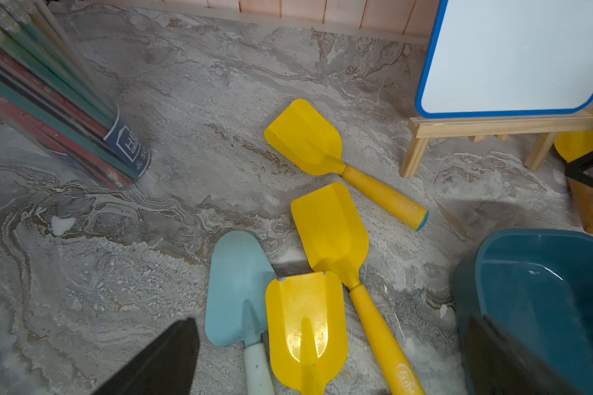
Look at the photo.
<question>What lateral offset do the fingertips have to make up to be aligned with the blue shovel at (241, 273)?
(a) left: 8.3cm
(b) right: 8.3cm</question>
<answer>(a)</answer>
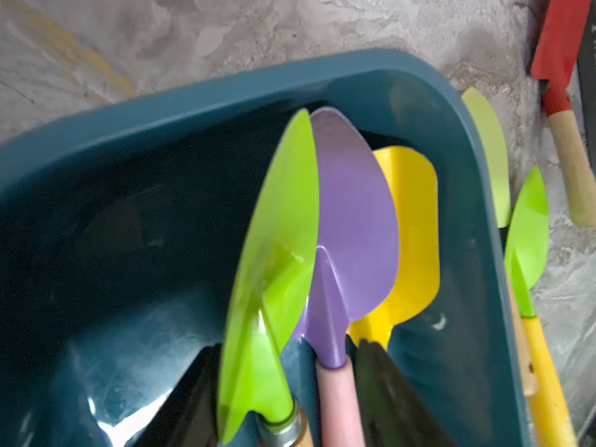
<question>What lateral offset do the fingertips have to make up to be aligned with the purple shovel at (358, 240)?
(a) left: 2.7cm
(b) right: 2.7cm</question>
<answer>(b)</answer>
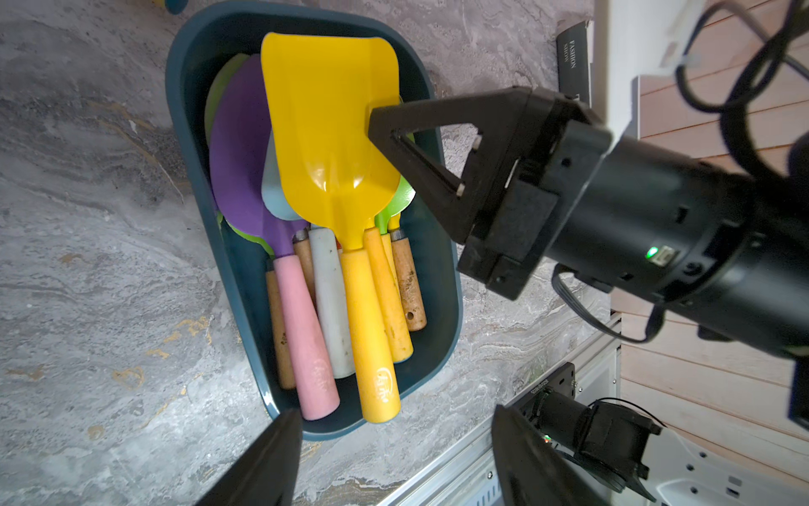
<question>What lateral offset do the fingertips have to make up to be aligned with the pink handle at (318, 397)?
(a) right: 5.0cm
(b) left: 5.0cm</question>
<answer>(b)</answer>
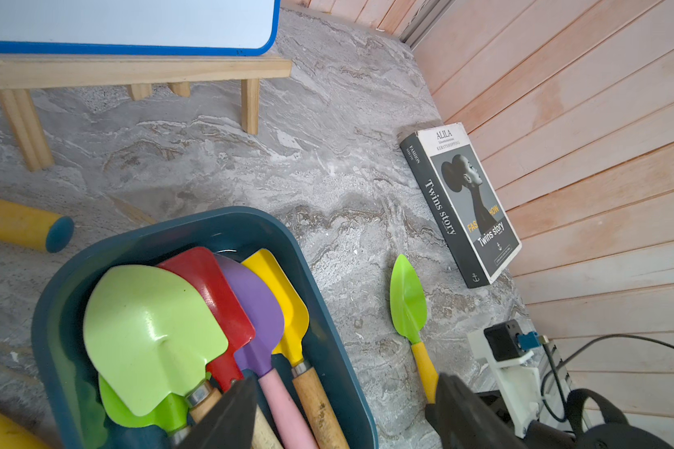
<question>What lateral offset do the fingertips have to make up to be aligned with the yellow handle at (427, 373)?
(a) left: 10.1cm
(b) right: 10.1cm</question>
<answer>(b)</answer>
